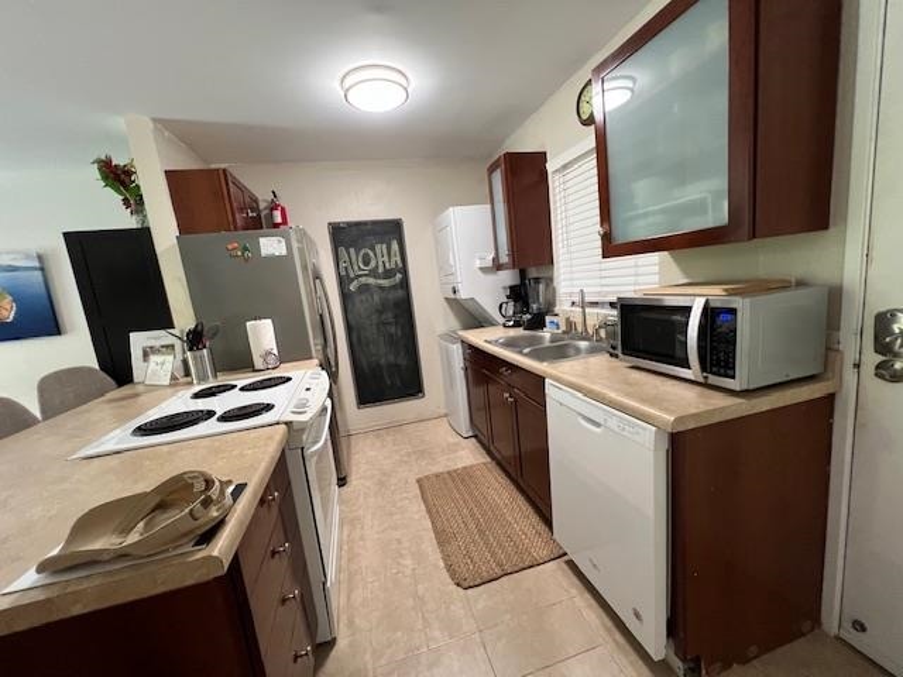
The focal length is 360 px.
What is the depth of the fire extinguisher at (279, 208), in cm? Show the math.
Opposite edges: (273, 189), (280, 227)
Physical span ≈ 29.0 cm
Span in the image = √((280 − 273)² + (227 − 189)²) = 39 px
Depth = focal length × physical span / span in the image = 360 × 29.0 / 39 = 267.7 cm
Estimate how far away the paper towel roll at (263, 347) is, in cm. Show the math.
Opposite edges: (258, 319), (268, 369)
Physical span ≈ 29.5 cm
Span in the image = √((268 − 258)² + (369 − 319)²) = 51 px
Depth = focal length × physical span / span in the image = 360 × 29.5 / 51 = 208.2 cm
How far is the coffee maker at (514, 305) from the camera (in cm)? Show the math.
Opposite edges: (513, 284), (513, 326)
Physical span ≈ 34.7 cm
Span in the image = 326 − 284 = 42 px
Depth = focal length × physical span / span in the image = 360 × 34.7 / 42 = 297.4 cm
